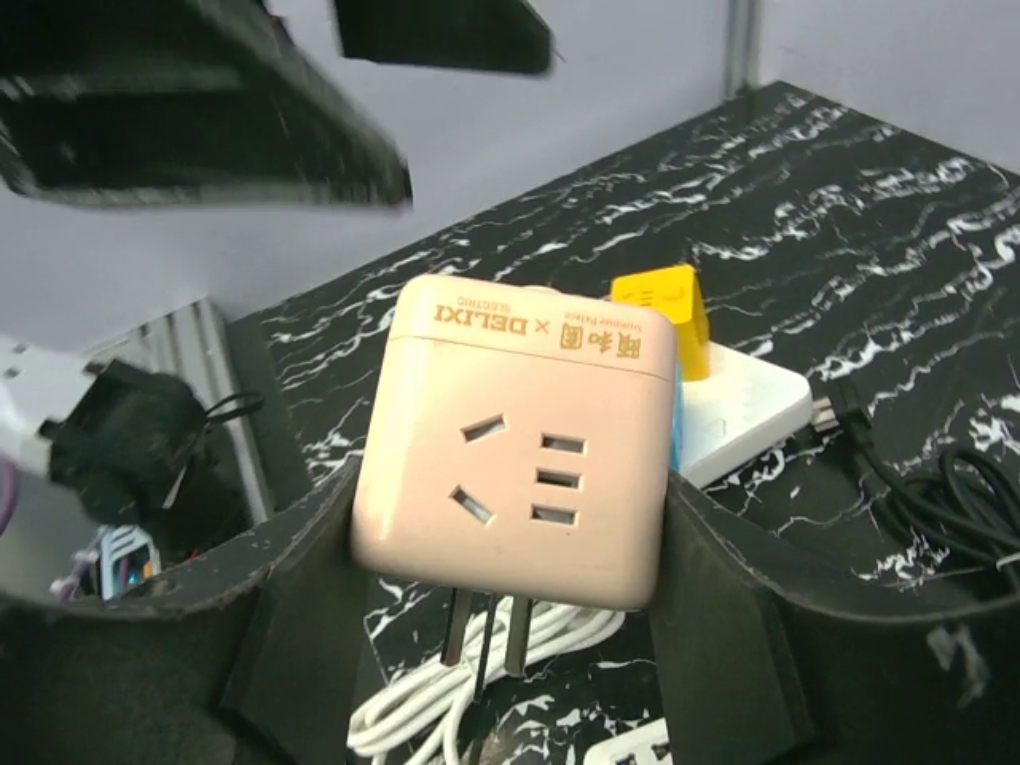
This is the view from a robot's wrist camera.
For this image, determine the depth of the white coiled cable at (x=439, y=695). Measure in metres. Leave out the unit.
0.345
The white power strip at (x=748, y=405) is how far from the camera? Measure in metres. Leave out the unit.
0.416
